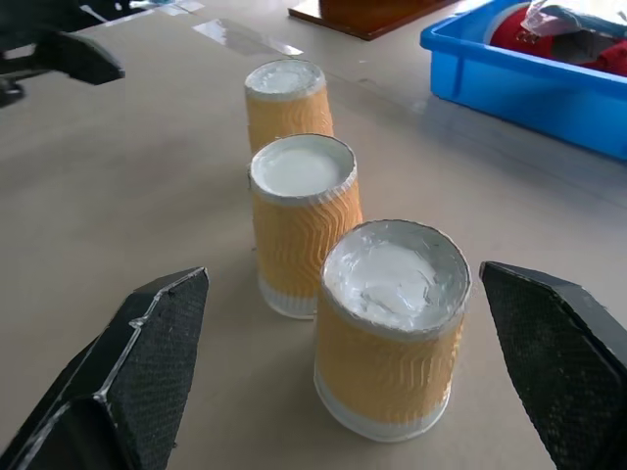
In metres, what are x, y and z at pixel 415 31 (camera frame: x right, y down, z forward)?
(0.138, -0.259, 0.487)

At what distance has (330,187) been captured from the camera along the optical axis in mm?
180

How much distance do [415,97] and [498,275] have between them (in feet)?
1.088

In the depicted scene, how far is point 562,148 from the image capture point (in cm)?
30.9

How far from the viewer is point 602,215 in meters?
0.257

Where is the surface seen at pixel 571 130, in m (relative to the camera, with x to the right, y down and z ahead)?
(0.208, -0.082, 0.300)

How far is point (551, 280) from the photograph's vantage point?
0.078 meters

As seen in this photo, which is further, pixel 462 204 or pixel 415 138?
pixel 415 138

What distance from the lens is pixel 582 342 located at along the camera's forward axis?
64mm

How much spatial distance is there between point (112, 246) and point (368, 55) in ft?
1.166

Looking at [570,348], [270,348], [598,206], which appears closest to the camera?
[570,348]

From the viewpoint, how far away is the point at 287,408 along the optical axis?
18.9 centimetres

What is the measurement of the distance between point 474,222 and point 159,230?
8.82 inches

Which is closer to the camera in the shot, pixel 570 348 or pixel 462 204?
pixel 570 348

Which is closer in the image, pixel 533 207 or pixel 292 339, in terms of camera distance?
pixel 292 339

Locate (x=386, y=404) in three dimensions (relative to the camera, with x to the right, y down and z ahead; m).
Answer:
(0.032, 0.069, 0.155)

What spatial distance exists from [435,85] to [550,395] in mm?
350

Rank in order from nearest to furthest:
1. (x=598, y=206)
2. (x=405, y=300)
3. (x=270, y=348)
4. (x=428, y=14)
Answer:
(x=405, y=300), (x=270, y=348), (x=598, y=206), (x=428, y=14)

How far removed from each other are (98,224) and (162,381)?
0.847ft

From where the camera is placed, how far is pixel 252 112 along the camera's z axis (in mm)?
252

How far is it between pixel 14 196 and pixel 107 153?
0.273 feet

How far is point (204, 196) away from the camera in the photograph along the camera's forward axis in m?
0.305

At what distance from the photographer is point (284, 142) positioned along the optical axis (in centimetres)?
20.2
